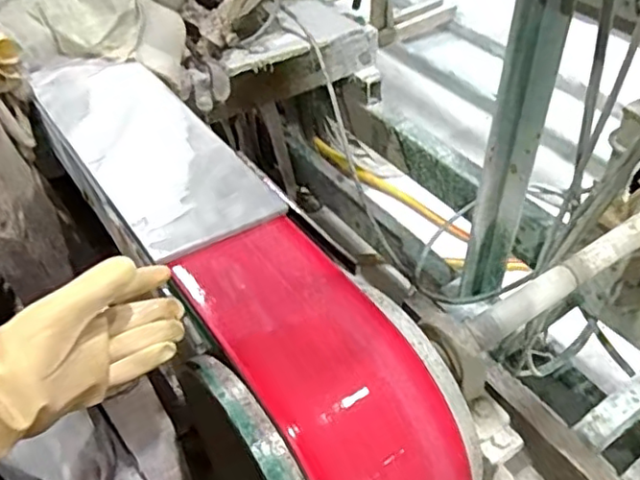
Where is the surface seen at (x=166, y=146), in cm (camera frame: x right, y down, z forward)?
(-17.8, -10.9, 74.5)

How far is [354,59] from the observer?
1283 millimetres

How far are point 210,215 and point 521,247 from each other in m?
0.664

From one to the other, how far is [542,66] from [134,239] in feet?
1.740

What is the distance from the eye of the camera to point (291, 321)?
1.895 ft

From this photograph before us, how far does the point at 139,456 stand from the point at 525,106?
0.624 m

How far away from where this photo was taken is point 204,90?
3.322ft

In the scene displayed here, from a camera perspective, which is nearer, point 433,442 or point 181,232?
point 433,442

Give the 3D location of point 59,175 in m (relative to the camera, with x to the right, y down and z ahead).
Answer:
(-0.429, -0.107, 1.066)

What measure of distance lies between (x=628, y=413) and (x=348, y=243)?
94.0 cm

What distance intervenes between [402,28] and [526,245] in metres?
1.536

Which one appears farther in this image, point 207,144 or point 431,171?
point 431,171

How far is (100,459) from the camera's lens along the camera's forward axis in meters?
0.722

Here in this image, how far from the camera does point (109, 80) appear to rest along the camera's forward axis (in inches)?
34.02

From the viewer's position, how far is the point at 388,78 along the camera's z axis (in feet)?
6.886

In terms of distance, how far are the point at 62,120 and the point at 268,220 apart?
31.3cm

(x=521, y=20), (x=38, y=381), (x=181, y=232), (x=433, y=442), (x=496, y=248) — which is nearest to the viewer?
(x=38, y=381)

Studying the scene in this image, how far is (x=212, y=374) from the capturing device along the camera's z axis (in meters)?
0.549

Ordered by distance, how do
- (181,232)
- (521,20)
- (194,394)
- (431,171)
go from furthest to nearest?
(431,171) > (194,394) > (521,20) > (181,232)

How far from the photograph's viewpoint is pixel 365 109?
132.5cm

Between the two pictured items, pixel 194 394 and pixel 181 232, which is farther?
pixel 194 394

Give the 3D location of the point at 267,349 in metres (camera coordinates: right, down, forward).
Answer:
(-0.047, 0.099, 0.569)

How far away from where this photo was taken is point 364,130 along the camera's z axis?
1.338 m
